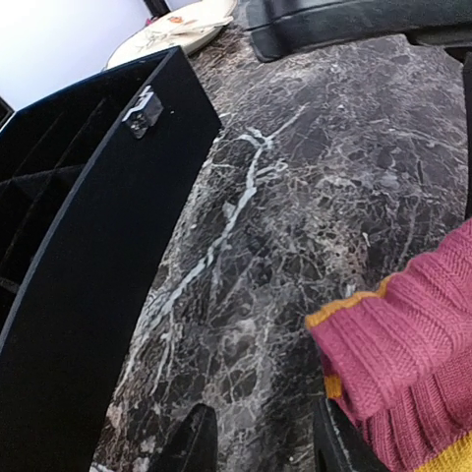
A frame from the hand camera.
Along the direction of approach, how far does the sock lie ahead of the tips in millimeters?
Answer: 8 mm
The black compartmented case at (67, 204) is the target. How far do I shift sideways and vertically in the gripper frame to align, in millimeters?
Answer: 89 mm left / 45 mm up
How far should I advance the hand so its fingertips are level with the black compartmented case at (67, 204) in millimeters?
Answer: 68 mm
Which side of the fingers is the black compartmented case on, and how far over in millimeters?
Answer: 89 mm left
